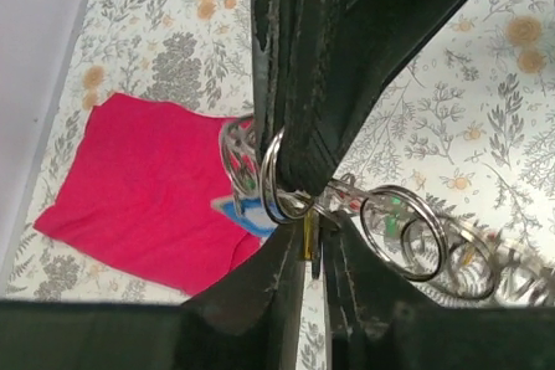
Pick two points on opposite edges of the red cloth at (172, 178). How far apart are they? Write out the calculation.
Real size ≈ 21.4 cm
Opposite edges: (128, 272), (202, 117)
Apparent size = sqrt((202 - 128)^2 + (272 - 117)^2) = 172 px
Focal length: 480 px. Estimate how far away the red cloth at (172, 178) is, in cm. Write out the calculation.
Distance = focal length * real size / apparent size = 480 * 21.4 / 172 = 59.7 cm
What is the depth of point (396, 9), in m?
0.11
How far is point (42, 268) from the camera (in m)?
0.64
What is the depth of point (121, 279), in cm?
60.1
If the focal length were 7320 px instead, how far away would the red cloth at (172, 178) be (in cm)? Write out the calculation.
Distance = focal length * real size / apparent size = 7320 * 21.4 / 172 = 910.7 cm
